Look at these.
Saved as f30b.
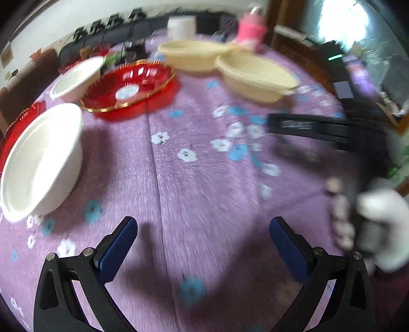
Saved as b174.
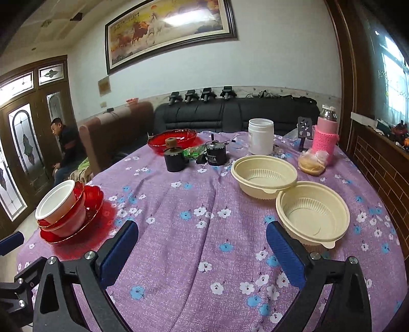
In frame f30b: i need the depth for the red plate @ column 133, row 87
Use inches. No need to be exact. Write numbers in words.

nine inches

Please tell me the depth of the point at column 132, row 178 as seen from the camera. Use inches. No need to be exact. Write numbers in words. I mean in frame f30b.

six inches

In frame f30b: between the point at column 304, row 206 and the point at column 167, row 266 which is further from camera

the point at column 304, row 206

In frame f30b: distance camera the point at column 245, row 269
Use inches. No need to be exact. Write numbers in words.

four inches

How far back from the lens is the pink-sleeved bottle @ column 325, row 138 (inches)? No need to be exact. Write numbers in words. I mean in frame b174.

thirteen inches

